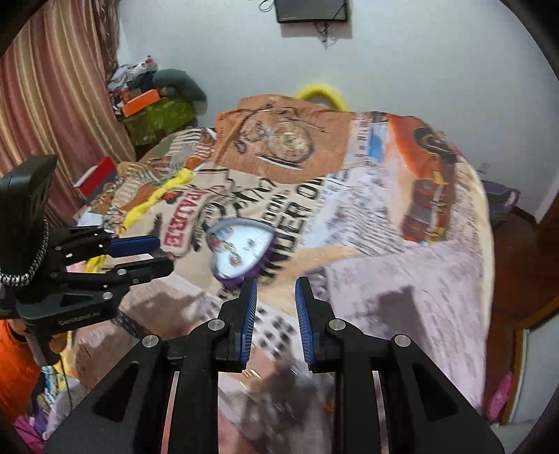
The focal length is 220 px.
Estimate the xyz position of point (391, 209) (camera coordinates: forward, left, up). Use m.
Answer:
(0.341, -0.211, 0.039)

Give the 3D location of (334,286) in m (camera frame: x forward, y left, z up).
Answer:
(0.226, -0.068, -0.061)

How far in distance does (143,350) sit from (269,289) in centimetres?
18.9

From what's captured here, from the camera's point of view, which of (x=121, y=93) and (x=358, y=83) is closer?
(x=358, y=83)

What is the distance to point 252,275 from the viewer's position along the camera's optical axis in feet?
0.884

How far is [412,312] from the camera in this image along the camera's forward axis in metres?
0.204

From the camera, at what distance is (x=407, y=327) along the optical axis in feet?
0.636

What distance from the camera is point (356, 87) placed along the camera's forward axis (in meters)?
1.005

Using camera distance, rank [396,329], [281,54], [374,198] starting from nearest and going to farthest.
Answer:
[396,329] < [374,198] < [281,54]

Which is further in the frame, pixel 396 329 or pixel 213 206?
pixel 213 206

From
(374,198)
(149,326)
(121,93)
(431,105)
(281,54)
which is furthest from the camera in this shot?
(121,93)

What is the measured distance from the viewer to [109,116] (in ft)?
3.903

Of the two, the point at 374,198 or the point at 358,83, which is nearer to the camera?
the point at 374,198

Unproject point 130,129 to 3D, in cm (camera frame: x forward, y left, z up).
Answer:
(133.0, 115.4, 82.2)

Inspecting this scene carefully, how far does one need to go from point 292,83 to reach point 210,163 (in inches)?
40.08

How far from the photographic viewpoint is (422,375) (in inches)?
1.70

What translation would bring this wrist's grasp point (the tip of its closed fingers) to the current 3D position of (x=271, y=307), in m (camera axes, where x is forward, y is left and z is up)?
(0.090, 0.001, -0.044)

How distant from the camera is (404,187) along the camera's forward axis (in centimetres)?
37.8

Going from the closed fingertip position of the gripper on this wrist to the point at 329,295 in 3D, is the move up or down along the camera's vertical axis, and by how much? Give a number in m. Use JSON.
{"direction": "down", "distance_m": 0.033}

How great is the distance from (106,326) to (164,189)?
412 millimetres

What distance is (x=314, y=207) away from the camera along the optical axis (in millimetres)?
352

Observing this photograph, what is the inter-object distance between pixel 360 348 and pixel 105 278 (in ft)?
0.536

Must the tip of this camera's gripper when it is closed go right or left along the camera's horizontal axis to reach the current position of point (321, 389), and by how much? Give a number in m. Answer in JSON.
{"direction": "right", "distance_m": 0.044}

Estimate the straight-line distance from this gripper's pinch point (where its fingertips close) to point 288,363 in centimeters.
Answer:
10.2

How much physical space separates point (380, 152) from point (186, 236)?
1.769ft

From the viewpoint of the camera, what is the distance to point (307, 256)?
27.7cm

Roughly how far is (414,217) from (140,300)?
48.1cm
